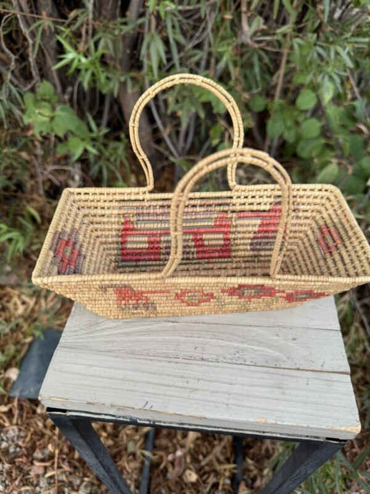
Question: Is the weathered gray wood plank @ (210, 370) small enough across to fit a 30 cm opening? Write 1 for yes and 0 for no.
Answer: 1

Question: Give me the width of the basket handle @ (213, 166), please. In centimetres, please. Round it.
Answer: 12

Question: How far off is the basket handle @ (213, 166) from whoever took this picture, in centimetres? Round it.
Answer: 45

Question: Compute the real length of the weathered gray wood plank @ (210, 370). In centimetres, please. Round it.
Answer: 30

Question: Give the depth of the weathered gray wood plank @ (210, 370) relative to the camera. In centimetres, please. Round it.
Answer: 52

